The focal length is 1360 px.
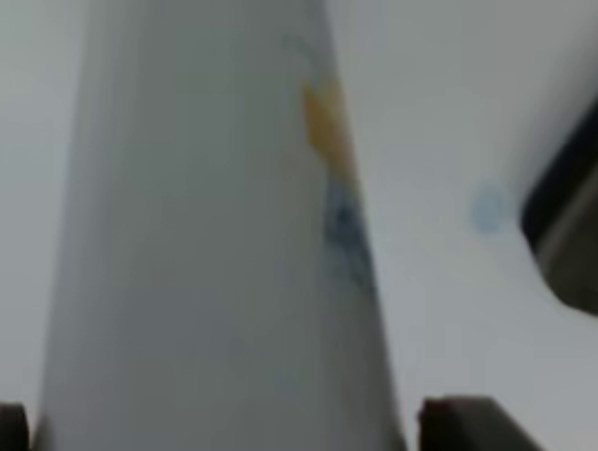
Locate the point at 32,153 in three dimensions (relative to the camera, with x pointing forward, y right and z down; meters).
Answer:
(0.230, -0.045, -0.012)

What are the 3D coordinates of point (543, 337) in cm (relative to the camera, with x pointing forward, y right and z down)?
(27.8, 4.8, 2.2)

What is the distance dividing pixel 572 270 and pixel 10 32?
0.339 ft

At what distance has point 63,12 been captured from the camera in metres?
0.214

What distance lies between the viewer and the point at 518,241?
0.855 feet

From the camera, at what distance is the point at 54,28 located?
215 millimetres

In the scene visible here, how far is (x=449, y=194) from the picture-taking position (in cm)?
25.1

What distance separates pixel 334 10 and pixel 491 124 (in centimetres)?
3.9

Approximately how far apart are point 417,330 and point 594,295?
41mm

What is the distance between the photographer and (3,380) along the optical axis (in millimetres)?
260

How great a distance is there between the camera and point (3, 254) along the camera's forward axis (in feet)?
0.795

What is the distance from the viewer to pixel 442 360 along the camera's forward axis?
277 mm

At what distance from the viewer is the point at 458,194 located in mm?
252

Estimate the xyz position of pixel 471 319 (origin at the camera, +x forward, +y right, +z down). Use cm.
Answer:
(27.2, 3.3, 1.8)

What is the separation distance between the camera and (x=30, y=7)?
0.212 meters
